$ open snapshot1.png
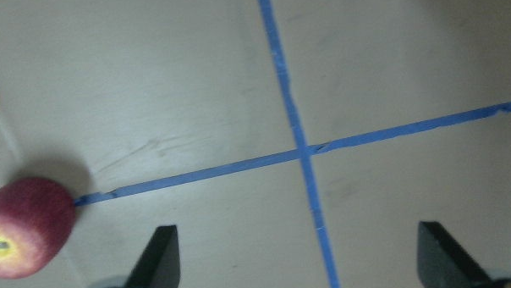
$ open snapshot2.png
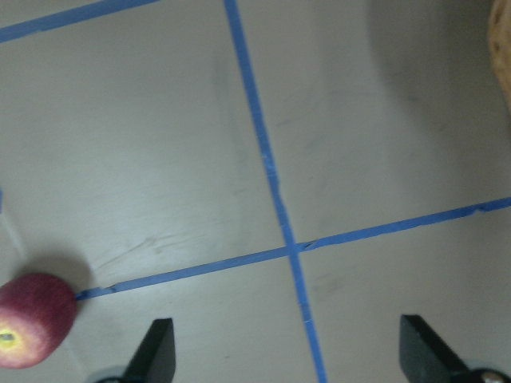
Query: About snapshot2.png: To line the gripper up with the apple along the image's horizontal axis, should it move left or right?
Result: Left.
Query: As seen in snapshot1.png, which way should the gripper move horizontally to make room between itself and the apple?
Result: Right.
